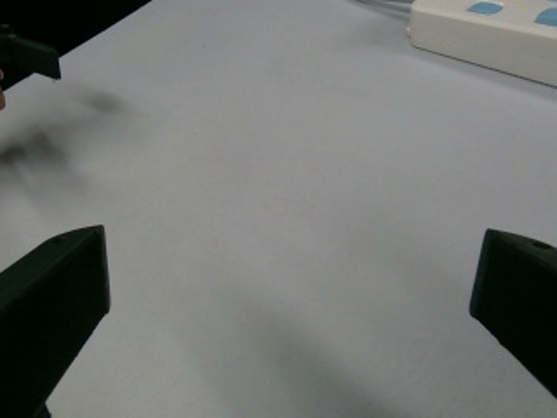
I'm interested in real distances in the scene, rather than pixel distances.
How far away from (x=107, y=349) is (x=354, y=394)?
0.12 meters

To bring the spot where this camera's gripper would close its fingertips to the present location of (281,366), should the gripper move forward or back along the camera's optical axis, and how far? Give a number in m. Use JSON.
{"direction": "forward", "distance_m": 0.048}

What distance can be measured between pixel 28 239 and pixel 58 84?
268 mm

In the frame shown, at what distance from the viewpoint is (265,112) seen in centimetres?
28.5

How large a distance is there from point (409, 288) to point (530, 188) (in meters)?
0.08

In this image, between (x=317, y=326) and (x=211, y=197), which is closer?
(x=317, y=326)

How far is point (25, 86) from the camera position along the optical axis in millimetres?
474

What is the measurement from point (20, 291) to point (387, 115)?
228mm

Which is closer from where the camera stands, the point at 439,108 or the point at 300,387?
the point at 300,387

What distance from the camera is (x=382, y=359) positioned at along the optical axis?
0.501 ft

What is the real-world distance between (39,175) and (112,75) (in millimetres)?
155

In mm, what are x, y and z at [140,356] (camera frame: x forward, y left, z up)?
(181, 68, -73)

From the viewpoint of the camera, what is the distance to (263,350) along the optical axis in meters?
0.17

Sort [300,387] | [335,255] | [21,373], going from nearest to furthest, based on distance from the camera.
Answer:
[21,373] → [300,387] → [335,255]

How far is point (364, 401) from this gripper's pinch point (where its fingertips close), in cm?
8.0

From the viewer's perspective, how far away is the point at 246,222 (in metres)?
0.22

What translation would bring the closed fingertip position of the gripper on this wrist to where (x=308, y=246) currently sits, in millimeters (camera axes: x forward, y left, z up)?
(84, -15, -13)

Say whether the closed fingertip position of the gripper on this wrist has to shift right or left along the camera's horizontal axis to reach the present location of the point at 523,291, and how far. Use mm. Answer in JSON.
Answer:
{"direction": "right", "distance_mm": 50}

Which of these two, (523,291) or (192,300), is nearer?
(523,291)

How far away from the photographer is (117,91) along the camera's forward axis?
38.4 cm

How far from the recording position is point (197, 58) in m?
0.38

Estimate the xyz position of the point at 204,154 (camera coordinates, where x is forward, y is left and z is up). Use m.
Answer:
(0.273, 0.054, 0.040)

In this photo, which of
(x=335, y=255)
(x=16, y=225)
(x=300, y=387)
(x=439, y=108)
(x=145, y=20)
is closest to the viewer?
(x=300, y=387)

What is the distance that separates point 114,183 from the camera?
28.1 cm

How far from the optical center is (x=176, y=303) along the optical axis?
0.20 meters

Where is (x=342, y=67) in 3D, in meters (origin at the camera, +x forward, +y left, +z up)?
(0.296, -0.048, 0.110)

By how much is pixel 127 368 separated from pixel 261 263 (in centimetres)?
8.3
